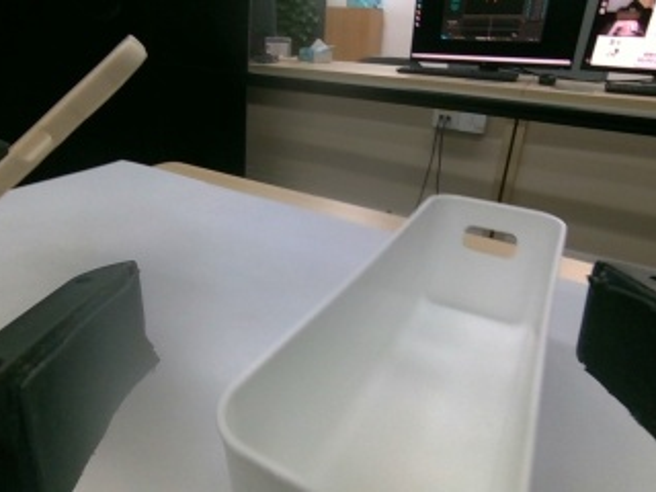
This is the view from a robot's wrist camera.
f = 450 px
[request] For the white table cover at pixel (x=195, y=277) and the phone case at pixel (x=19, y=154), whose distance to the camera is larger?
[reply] The white table cover
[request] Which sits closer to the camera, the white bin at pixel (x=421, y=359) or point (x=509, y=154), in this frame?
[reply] The white bin at pixel (x=421, y=359)
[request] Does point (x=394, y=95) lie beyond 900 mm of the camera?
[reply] Yes
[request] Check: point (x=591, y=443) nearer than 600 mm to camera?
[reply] Yes
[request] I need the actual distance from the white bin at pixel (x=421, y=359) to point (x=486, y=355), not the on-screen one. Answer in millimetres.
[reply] 49 mm
